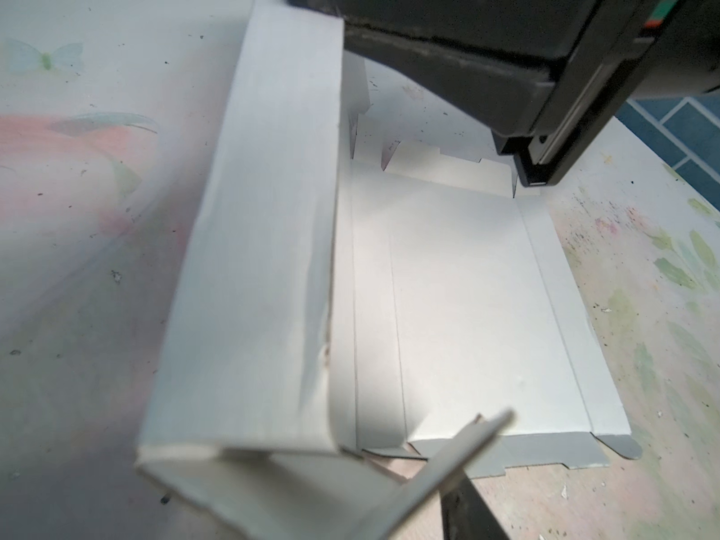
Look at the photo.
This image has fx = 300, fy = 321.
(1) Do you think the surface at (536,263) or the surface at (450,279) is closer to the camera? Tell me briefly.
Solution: The surface at (450,279).
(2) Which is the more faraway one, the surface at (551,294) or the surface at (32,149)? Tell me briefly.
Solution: The surface at (551,294) is farther.
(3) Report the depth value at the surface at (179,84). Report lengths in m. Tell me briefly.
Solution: Depth: 0.250 meters.
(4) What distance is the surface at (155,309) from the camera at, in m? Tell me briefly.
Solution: Depth: 0.165 meters.
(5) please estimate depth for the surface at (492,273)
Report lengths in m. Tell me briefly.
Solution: The depth is 0.226 meters.
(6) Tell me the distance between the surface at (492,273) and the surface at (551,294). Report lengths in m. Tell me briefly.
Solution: 0.055 meters or so.
